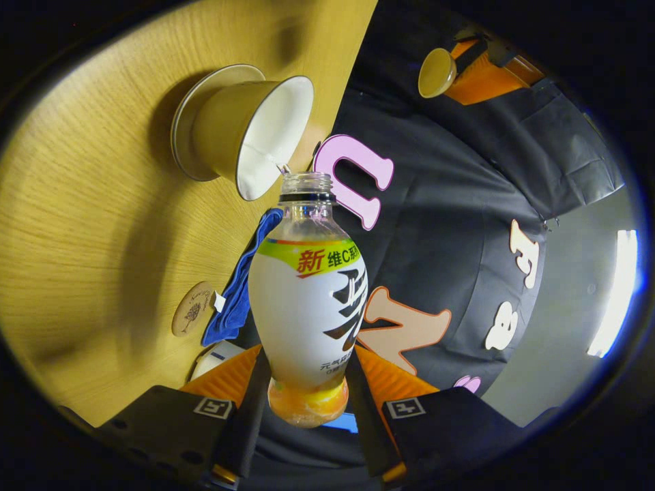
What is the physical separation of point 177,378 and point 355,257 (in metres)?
0.473

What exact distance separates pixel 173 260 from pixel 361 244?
0.563 m

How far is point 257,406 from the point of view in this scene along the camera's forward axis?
0.069 meters

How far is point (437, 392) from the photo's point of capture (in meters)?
0.066

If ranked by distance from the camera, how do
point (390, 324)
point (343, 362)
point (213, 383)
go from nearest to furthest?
point (213, 383) → point (343, 362) → point (390, 324)

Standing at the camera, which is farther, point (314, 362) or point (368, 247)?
point (368, 247)

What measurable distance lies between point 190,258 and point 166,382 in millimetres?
300

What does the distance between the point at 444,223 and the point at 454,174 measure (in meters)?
0.209

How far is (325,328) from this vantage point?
86 millimetres

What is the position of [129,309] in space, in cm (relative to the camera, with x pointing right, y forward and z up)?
(-17.5, 12.6, -6.5)

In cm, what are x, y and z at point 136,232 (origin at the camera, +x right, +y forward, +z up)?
(-13.5, 11.0, 1.2)

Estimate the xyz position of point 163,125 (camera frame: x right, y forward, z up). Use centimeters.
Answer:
(-9.8, 8.5, 8.6)

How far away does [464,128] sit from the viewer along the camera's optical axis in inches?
24.07

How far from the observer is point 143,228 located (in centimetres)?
11.8

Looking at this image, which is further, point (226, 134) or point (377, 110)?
point (377, 110)

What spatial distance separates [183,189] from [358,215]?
56.5 cm

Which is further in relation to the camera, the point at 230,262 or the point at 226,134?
the point at 230,262

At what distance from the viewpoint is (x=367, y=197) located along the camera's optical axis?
2.214 ft

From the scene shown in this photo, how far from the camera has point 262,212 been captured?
1.374ft

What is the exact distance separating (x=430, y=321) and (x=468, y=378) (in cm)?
45.2

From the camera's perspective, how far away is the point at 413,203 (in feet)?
2.192

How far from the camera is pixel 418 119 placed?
2.052 feet

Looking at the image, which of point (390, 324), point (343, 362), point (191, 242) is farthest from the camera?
point (390, 324)
